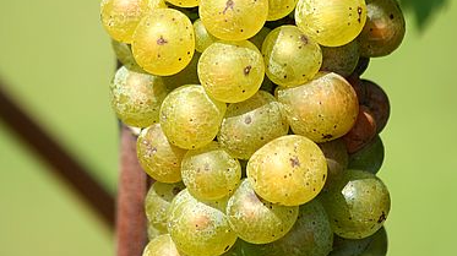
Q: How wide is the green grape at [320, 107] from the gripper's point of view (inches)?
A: 0.5 in
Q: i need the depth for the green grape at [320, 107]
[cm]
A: 39.7 cm
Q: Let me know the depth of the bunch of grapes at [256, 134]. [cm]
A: 40.1 cm
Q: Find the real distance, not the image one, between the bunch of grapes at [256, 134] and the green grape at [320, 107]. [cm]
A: 1.4 cm
